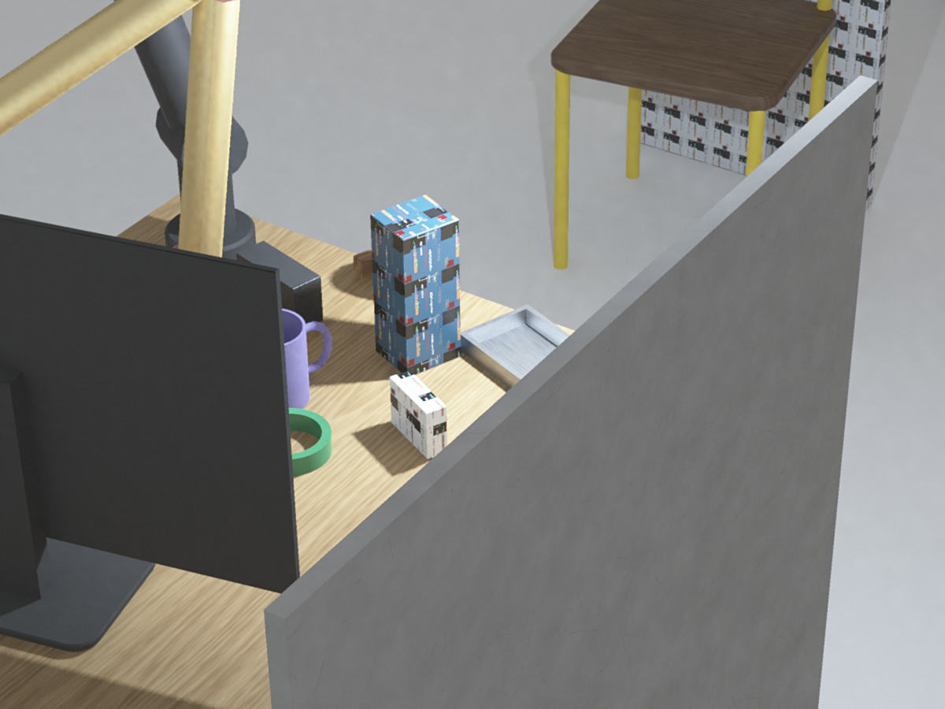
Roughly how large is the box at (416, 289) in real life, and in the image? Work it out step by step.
True size ≈ 20.7 cm
Edges: (413, 198), (420, 372)
Size in the image = √((420 − 413)² + (372 − 198)²) = 174 px
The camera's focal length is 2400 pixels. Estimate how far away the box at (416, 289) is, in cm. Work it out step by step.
Depth = focal length × true size / size in the image = 2400 × 20.7 / 174 = 285.5 cm
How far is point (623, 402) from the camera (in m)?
2.192
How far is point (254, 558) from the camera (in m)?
2.365
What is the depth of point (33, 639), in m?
2.424
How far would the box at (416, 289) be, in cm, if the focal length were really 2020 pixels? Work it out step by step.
Depth = focal length × true size / size in the image = 2020 × 20.7 / 174 = 240.3 cm
